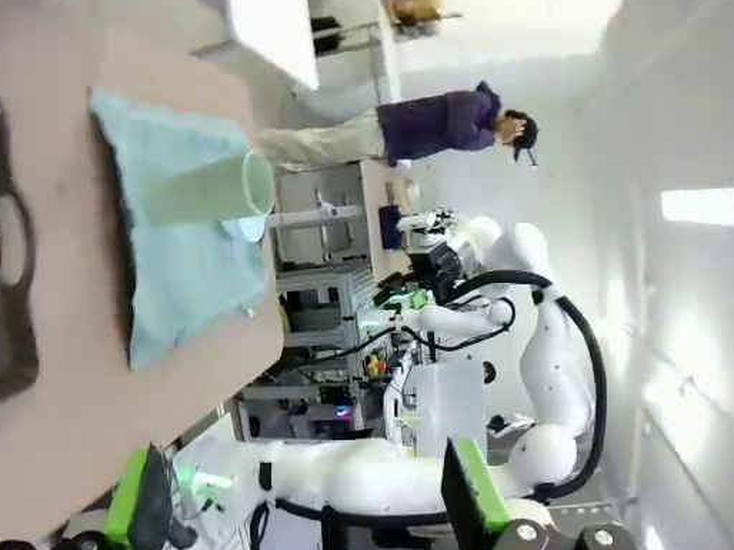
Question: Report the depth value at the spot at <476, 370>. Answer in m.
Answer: 2.60 m

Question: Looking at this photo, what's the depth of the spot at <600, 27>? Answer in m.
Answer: 3.72 m

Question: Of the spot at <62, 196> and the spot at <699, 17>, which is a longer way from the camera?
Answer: the spot at <699, 17>

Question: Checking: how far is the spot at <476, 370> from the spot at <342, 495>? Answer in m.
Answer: 1.89 m

